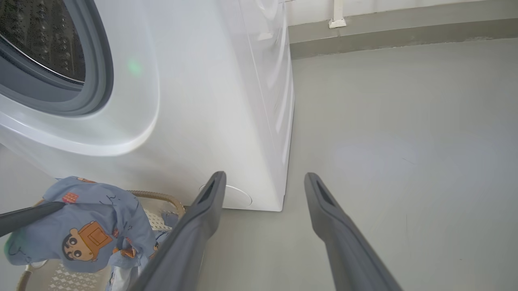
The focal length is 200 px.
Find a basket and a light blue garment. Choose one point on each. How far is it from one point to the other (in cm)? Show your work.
Basket: pixel (45, 276), depth ≈ 33.8 cm
Light blue garment: pixel (101, 222), depth ≈ 25.2 cm
Offset across the image ≈ 23.8 cm
Depth offset = 33.8 − 25.2 = 8.6 cm
Distance = √(offset across the image² + depth offset²) = √(23.8² + 8.6²) = 25.3 cm
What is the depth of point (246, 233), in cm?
41.9
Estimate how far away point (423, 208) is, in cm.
37.0
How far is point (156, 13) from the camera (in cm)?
15.8
